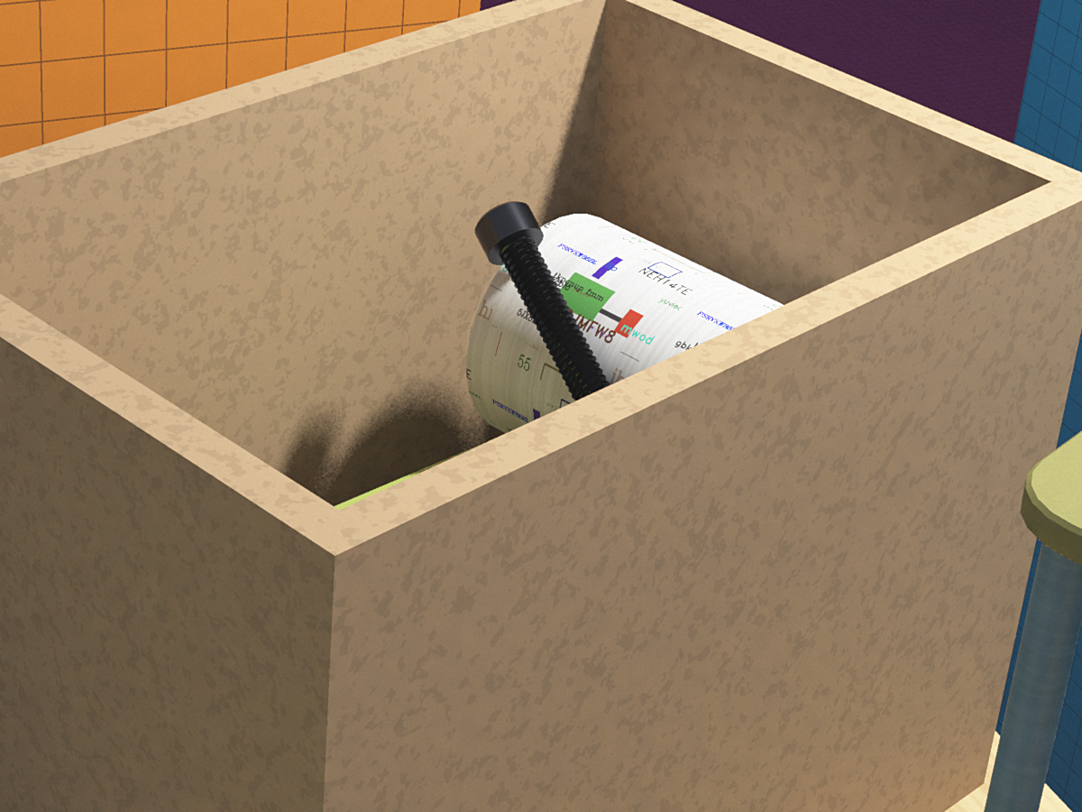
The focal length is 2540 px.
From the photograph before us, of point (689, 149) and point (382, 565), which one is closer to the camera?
point (382, 565)

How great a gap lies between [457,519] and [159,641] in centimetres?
8.5

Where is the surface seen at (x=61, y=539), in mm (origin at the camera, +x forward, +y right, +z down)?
(615, -116, 32)

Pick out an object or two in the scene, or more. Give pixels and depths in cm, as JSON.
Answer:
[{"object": "bolt", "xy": [540, 293], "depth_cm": 75.8}]

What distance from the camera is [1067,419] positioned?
1.269 m

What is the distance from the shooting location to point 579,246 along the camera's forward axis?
0.783 meters

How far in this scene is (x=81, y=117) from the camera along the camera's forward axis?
3.732 feet

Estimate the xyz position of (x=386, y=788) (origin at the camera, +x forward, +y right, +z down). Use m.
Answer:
(0.587, -0.036, 0.089)

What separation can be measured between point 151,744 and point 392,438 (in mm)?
242

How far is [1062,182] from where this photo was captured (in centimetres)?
73.0

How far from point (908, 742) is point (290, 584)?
0.295 metres

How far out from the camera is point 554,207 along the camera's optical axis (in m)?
0.856

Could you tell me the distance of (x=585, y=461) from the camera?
0.591 meters

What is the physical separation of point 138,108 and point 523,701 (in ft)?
1.964

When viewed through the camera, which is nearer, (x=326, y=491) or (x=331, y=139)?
(x=331, y=139)

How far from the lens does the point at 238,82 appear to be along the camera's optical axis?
116.3cm

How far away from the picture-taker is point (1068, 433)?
1.270 meters
